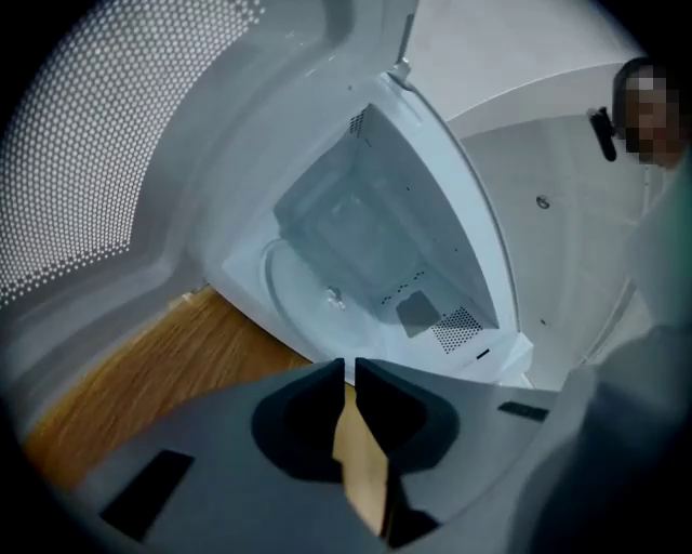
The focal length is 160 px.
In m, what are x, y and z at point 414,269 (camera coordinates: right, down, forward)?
(0.164, -0.017, 0.370)

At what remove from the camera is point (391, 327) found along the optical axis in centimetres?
31.1

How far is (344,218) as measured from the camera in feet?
1.083

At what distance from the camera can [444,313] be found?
0.242 meters

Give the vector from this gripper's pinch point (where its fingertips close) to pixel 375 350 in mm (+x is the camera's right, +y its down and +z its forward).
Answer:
(41, 66, 142)

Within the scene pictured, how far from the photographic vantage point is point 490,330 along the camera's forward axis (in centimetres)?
16.7

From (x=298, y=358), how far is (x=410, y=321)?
0.671 feet

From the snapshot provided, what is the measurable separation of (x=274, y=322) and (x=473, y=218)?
197 mm

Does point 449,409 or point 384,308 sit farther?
point 384,308

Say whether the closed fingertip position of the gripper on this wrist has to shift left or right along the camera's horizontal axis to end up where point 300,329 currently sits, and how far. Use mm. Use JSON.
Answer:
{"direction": "left", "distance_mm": 55}

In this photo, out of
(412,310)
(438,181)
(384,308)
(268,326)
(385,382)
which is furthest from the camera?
(384,308)

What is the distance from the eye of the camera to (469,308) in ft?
0.690

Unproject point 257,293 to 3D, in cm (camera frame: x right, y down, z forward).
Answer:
(-8.2, 1.6, 14.2)

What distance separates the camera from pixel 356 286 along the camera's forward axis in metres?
0.377

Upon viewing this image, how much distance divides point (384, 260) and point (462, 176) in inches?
10.90

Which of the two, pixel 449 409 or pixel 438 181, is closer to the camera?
pixel 449 409

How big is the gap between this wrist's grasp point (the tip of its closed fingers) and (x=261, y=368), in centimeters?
10.4

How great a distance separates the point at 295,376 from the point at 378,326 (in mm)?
272

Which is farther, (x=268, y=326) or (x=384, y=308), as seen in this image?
(x=384, y=308)

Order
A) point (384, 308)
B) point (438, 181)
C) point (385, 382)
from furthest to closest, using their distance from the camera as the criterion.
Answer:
point (384, 308), point (438, 181), point (385, 382)

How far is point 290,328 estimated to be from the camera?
153 millimetres

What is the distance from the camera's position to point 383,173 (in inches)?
8.09

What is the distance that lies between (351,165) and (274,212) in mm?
156

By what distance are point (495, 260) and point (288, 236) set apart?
0.286 m

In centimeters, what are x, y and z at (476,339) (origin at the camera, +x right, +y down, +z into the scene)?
(17.4, 8.3, 17.6)

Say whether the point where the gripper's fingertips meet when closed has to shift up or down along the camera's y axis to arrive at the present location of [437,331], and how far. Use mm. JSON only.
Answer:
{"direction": "down", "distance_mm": 33}

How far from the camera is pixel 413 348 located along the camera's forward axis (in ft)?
0.793
